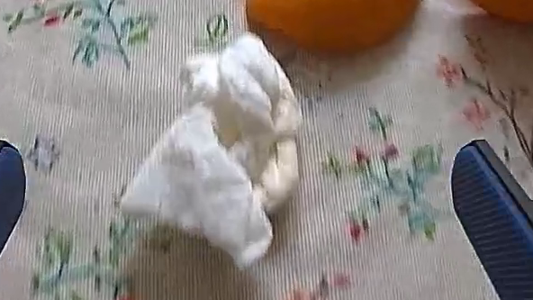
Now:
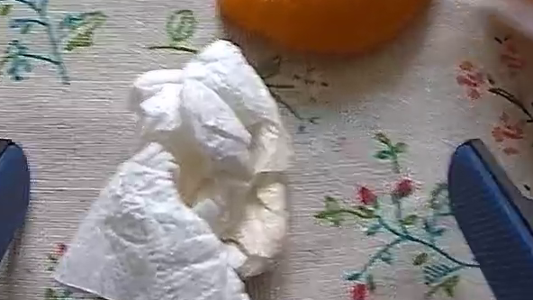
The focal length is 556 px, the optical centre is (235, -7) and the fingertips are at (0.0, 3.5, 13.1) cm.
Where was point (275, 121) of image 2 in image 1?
[290, 96]
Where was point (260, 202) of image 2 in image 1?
[279, 154]
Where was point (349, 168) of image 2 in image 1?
[347, 134]
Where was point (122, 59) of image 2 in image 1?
[172, 49]
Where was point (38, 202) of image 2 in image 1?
[105, 156]
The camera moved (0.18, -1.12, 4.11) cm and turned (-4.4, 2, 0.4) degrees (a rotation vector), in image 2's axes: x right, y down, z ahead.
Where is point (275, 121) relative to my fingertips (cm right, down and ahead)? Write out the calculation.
Match in image 1: (290, 96)
Lens distortion: small
Without the rotation = (290, 96) rotated by (4.4, -2, -0.4) degrees = (271, 52)
Shift in y = 52 - 121 = -69 px
Pixels from centre = 52 - (-7) = 59 px
Depth = (focal length * move down - pixels from centre * move ahead) / shift = (556 * (-1.12) - 59 * 4.11) / (-69) = (-622.72 - 242.49) / (-69) = -865.21 / (-69) = 12.5 cm
Right of the camera = (x - centre x) * depth / focal length = (275 - 235) * 12.5 / 556 = 0.9 cm
Down from the camera = (y - centre y) * depth / focal length = (121 - (-7)) * 12.5 / 556 = 2.9 cm
Offset = (right, down, depth) - fingertips = (0.9, 2.9, 12.5) - (0.0, 3.5, 13.1) = (0.9, -0.6, -0.6) cm
Would closing now pinch that exact spot? yes
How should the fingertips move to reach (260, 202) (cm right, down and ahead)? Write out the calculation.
Match in image 1: (279, 154)
Lens distortion: significant, but it mostly cancels in the depth
Without the rotation = (279, 154) rotated by (4.4, -2, -0.4) degrees = (260, 108)
Shift in y = 108 - 202 = -94 px
Pixels from centre = 108 - (-7) = 115 px
Depth = (focal length * move down - pixels from centre * move ahead) / shift = (556 * (-1.12) - 115 * 4.11) / (-94) = (-622.72 - 472.65) / (-94) = -1095.37 / (-94) = 11.7 cm
Right of the camera ~ 0.6 cm
Down from the camera ~ 4.6 cm
Offset = (right, down, depth) - fingertips = (0.6, 4.6, 11.7) - (0.0, 3.5, 13.1) = (0.6, 1.1, -1.4) cm
Would closing now pinch that exact spot? yes
